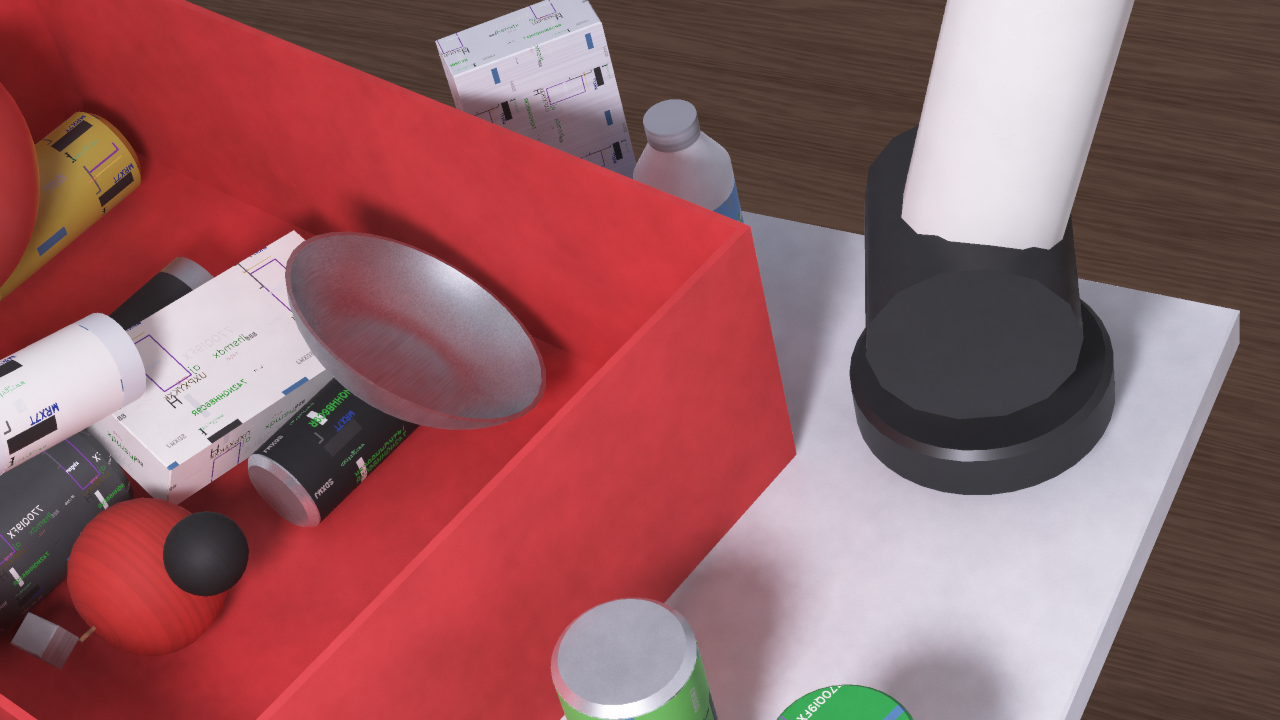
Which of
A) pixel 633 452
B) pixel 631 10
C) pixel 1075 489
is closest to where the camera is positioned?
pixel 633 452

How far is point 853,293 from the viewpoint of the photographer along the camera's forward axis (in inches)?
50.61

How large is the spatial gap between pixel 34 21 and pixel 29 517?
0.412 m

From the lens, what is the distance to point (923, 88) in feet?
9.123

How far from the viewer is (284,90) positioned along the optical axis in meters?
1.302

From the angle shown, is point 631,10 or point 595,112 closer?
point 595,112

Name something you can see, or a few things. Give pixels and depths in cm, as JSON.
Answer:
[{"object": "block", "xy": [44, 640], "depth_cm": 113.4}, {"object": "ball", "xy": [205, 553], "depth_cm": 110.4}]

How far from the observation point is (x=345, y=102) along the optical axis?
1.263 m

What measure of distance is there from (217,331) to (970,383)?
427 mm

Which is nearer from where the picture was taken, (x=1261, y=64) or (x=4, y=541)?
(x=4, y=541)

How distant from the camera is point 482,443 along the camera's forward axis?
4.110 ft

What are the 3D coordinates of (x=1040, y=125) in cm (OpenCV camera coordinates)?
(18.3, -10.7, 101.6)

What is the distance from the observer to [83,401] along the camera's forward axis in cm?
115.0

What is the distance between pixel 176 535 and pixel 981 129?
444 millimetres

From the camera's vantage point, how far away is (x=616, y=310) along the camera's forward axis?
4.004 ft

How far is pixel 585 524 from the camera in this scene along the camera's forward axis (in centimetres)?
106.8

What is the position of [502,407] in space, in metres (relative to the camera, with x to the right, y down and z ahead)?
(-0.075, 0.026, 1.203)

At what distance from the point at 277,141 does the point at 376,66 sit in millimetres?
1701
